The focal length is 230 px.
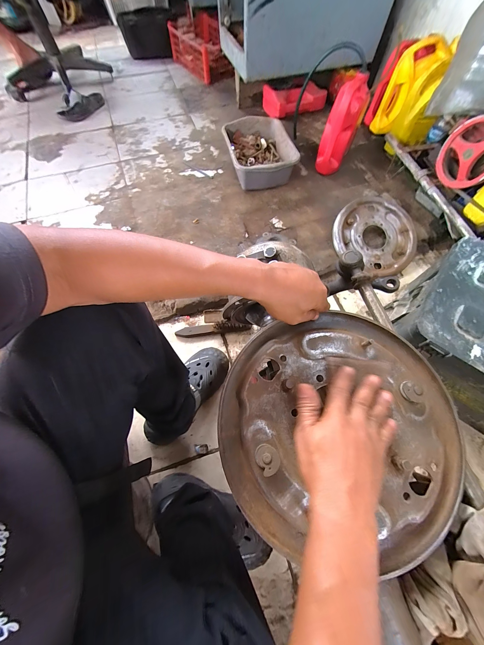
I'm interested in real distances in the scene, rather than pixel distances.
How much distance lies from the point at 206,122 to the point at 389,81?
768mm

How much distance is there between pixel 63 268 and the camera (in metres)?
0.22

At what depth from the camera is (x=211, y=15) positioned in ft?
3.56

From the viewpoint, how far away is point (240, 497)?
0.892ft

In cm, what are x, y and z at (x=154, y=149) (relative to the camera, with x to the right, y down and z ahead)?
(-39.4, -77.9, 103.9)

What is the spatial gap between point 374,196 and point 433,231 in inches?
10.12

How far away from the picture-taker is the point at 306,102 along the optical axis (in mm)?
1008

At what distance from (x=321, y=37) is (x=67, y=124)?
1.09 m

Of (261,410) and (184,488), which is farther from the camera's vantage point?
(184,488)

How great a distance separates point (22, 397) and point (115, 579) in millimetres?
221

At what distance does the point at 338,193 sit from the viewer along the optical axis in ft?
3.11

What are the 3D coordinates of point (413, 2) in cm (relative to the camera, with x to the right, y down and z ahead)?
(61.7, -115.0, 83.0)

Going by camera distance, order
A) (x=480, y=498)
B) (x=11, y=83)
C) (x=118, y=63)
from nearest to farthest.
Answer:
1. (x=480, y=498)
2. (x=11, y=83)
3. (x=118, y=63)

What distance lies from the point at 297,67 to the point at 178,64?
2.456 ft

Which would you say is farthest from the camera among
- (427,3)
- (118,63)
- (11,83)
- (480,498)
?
(118,63)

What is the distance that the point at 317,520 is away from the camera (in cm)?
19.8

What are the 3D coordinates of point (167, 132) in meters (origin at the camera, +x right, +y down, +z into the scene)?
(-0.348, -0.885, 1.072)

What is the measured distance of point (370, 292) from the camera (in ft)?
1.30

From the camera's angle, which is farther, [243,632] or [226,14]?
[226,14]

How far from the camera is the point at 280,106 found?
3.250 feet

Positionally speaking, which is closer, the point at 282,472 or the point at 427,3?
the point at 282,472

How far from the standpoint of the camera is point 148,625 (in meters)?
0.22

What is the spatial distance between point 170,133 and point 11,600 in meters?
1.42
